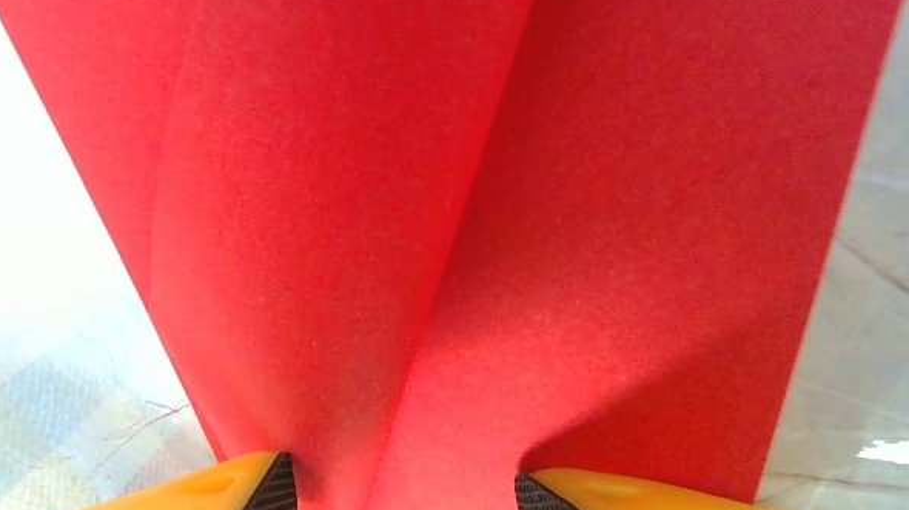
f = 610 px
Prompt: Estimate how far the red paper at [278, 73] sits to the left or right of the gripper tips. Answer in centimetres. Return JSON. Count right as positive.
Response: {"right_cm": -1.4}

